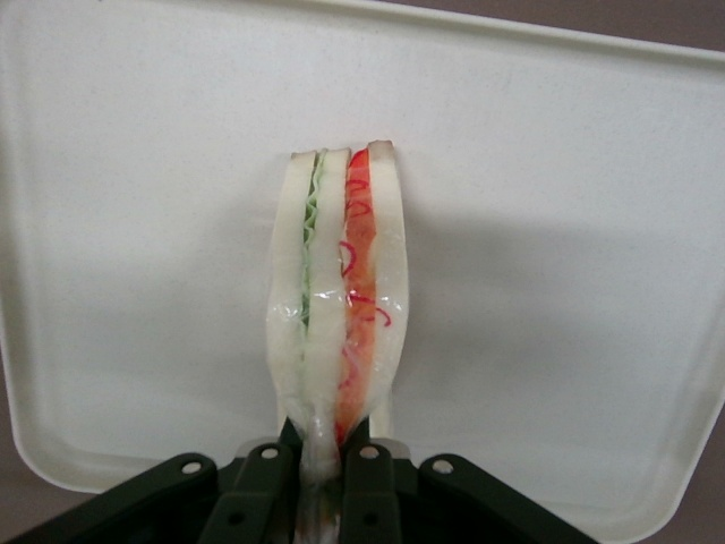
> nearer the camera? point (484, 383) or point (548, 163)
point (548, 163)
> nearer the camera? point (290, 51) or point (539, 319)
point (290, 51)
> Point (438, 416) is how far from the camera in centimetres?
24.8
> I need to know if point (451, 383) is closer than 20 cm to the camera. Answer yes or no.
no
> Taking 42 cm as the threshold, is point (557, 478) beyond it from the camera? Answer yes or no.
no
